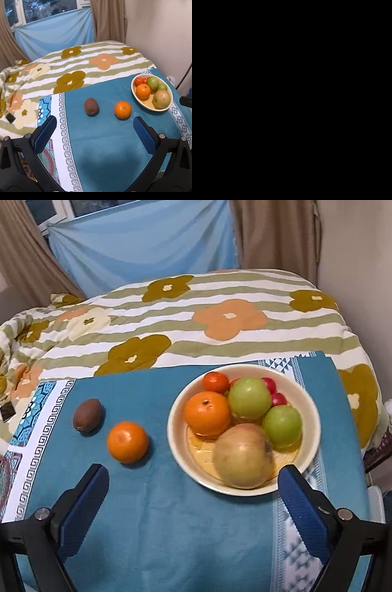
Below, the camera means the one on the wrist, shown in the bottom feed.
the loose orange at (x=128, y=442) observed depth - 27.9 centimeters
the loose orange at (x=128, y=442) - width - 5.7 centimeters
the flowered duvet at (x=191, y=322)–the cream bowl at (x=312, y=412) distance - 66.4 centimeters
